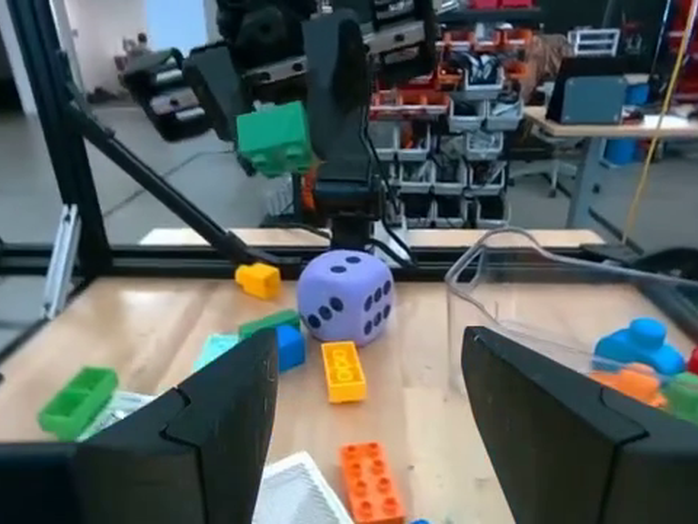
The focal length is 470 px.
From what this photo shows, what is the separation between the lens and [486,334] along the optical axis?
0.100m

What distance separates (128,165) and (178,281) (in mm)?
168

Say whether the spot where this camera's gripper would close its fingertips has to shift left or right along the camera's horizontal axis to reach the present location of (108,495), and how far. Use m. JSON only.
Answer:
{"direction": "left", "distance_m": 0.025}

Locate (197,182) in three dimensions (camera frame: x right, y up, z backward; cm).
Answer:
(-125.1, 65.1, -378.4)

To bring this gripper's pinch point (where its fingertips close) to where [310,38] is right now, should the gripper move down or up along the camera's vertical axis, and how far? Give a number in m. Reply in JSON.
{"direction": "up", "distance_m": 0.139}

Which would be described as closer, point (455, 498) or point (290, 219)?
point (455, 498)

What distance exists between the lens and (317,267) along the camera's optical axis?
49.8cm

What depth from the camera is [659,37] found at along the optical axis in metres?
3.956

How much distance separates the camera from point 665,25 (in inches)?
156.37

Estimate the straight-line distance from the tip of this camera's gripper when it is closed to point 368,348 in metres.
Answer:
0.396

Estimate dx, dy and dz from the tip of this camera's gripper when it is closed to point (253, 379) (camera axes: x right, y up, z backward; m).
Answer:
(-0.021, -0.001, 0.030)

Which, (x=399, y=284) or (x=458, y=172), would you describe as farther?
(x=458, y=172)

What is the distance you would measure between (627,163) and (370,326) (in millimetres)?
4129

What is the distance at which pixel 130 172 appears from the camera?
22.96 inches

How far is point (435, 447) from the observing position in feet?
1.234

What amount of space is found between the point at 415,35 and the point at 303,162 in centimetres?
10.9

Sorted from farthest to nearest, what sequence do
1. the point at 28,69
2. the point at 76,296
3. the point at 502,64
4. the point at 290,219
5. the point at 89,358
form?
the point at 290,219 → the point at 502,64 → the point at 76,296 → the point at 28,69 → the point at 89,358

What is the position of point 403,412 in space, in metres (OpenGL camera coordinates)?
(0.047, -0.132, -0.411)

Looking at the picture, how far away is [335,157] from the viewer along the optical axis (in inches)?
22.36

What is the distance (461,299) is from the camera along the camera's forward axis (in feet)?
1.296

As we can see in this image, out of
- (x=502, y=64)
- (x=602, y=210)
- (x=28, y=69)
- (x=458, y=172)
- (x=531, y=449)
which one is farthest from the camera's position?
(x=602, y=210)

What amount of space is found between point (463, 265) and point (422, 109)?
1.791 m

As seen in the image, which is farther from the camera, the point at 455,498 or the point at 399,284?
the point at 399,284

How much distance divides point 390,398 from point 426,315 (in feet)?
0.500

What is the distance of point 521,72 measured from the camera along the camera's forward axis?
203.5 cm

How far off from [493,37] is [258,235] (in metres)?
1.669

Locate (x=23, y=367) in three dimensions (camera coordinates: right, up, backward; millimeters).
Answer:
(-340, -110, -467)
